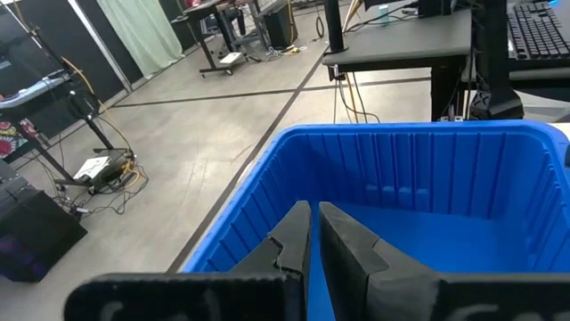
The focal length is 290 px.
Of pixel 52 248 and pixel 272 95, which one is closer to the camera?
pixel 52 248

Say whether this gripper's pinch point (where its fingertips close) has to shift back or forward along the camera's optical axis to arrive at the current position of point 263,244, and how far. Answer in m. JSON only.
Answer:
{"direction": "back", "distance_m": 0.040}

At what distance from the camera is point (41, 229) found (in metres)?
2.168

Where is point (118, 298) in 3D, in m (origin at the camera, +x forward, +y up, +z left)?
(0.035, -0.016, 0.021)

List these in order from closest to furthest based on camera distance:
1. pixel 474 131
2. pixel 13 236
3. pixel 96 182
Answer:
pixel 474 131 < pixel 13 236 < pixel 96 182

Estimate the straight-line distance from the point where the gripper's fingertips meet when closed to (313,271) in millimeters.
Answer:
484

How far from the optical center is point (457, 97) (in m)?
0.893

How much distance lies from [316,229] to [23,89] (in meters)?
3.416

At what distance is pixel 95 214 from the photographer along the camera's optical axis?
2668 mm

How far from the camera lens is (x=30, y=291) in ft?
6.932

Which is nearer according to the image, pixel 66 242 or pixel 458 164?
pixel 458 164

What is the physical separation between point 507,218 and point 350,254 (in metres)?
0.573

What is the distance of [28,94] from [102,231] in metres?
1.295

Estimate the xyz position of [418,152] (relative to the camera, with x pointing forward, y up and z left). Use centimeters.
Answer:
(51.4, 2.0, -23.3)

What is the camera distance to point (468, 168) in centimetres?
49.2

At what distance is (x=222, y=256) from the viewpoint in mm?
441

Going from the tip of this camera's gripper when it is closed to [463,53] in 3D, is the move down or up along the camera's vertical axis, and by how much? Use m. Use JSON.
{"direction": "up", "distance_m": 0.328}

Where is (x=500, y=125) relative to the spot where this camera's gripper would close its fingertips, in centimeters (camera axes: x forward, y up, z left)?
(32.9, 7.7, -31.6)

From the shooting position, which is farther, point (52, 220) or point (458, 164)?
point (52, 220)

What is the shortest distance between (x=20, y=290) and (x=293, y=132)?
273.5 cm

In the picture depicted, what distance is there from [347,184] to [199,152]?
2594 mm

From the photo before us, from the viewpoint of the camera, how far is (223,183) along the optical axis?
97.94 inches

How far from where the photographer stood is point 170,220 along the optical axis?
7.557ft

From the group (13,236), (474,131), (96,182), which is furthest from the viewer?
(96,182)

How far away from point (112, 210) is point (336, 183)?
8.726 ft

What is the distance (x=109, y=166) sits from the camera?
3037 millimetres

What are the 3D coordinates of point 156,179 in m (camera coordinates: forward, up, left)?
(2.843, -0.163, 1.299)
